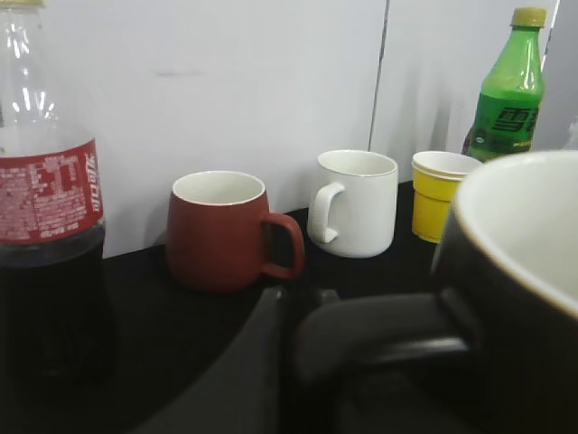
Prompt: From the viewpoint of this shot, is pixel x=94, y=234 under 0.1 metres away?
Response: No.

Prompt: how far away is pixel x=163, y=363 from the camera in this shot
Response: 282 millimetres.

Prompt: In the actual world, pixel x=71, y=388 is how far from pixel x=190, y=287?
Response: 115 millimetres.

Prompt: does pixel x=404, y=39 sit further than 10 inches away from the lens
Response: Yes.

